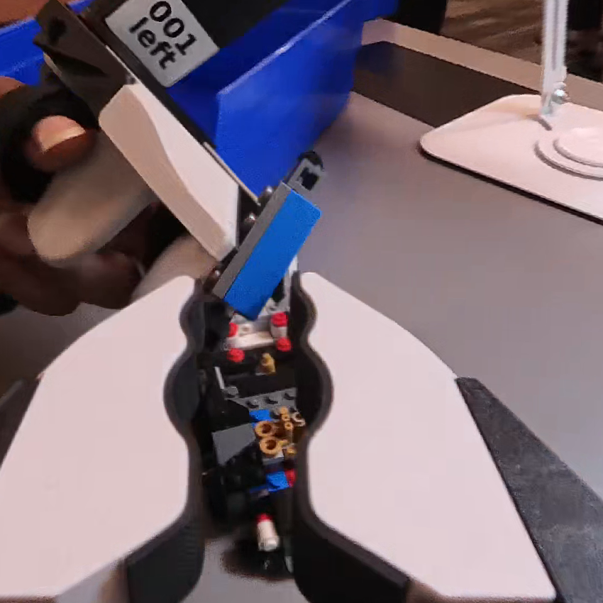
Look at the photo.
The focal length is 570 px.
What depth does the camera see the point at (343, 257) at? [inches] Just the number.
14.1
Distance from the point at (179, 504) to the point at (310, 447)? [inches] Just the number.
0.8
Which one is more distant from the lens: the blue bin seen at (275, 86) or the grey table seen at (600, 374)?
blue bin
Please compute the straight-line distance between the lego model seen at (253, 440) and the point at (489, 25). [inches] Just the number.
139.1
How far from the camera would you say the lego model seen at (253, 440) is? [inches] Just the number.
8.4
